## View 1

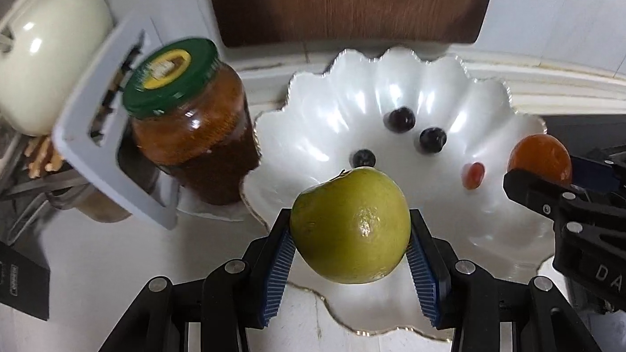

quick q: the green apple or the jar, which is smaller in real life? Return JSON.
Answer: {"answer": "green apple"}
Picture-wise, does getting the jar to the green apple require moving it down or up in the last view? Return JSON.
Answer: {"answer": "down"}
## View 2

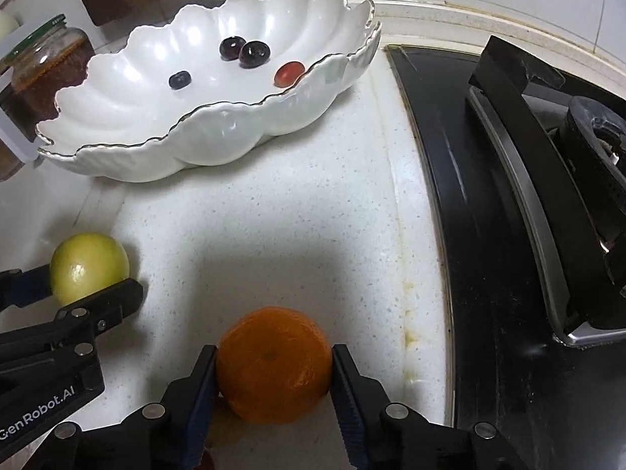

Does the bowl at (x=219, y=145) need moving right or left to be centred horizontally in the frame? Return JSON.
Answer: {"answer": "right"}
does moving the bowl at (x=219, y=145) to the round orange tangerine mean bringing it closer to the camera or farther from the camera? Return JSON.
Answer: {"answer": "closer"}
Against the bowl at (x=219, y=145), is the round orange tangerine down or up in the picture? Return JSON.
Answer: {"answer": "down"}
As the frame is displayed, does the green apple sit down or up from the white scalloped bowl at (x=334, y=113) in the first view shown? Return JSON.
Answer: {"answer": "down"}
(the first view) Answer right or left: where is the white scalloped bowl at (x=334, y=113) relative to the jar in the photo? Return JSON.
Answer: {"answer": "right"}
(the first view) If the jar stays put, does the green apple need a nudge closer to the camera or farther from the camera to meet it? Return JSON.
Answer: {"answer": "farther"}
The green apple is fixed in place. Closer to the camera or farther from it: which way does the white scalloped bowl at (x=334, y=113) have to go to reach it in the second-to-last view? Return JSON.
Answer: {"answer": "closer"}
